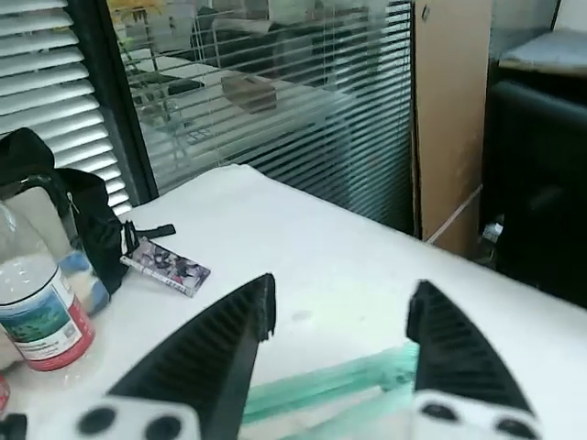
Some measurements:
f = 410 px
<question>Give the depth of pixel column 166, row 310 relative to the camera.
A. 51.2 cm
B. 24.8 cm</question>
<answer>A</answer>
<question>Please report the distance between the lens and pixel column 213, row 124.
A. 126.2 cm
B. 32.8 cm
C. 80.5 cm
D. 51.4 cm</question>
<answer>C</answer>
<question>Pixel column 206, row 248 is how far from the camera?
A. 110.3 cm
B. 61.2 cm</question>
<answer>B</answer>
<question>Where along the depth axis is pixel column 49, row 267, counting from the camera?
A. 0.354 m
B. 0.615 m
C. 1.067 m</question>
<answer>A</answer>
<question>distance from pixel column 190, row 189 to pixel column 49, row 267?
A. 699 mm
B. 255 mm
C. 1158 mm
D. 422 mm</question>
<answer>D</answer>
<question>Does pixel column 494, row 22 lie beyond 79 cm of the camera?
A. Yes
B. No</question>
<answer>A</answer>
